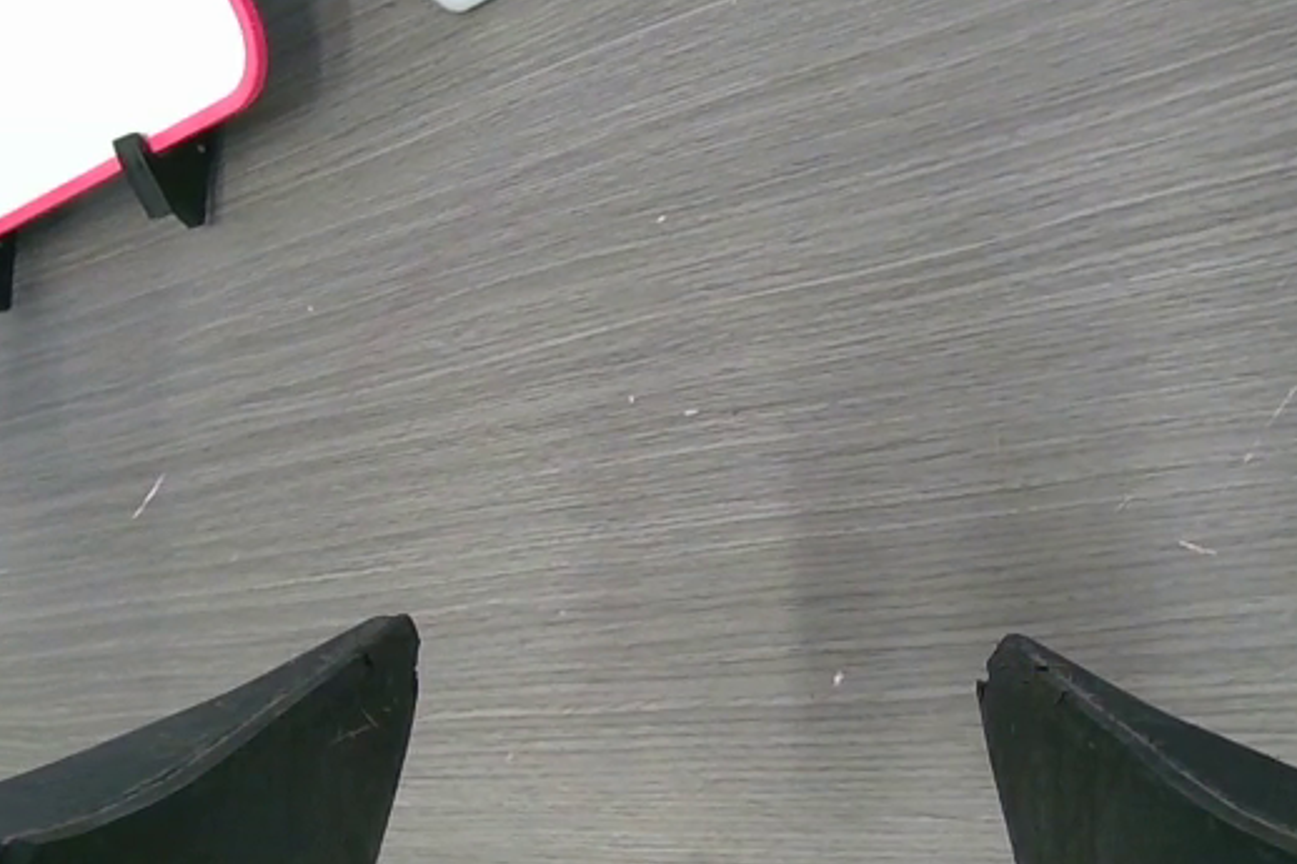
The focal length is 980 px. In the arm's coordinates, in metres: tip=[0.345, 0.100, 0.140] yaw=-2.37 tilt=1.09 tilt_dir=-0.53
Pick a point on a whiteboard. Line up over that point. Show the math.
Whiteboard: pixel (61, 43)
Spot straight below the gripper: (918, 665)
Error right in the picture ≈ -0.305 m
Error up in the picture ≈ 0.234 m
Picture right, in the arm's axes = (cos(yaw), sin(yaw)) = (cos(-2.37), sin(-2.37)) = (-0.717, -0.697)
Picture up, in the arm's axes = (-sin(yaw), cos(yaw)) = (0.697, -0.717)
Move = error right × picture right + error up × picture up = -0.305 × (-0.717, -0.697) + 0.234 × (0.697, -0.717) = (0.382, 0.045) m
Target = tip + move = (0.345, 0.100) + (0.382, 0.045) = (0.727, 0.145) m
Distance to move = √(0.382² + 0.045²) = 0.385 m
Lined up already (within 0.02 m)? 0.385 ≥ 0.02, so no
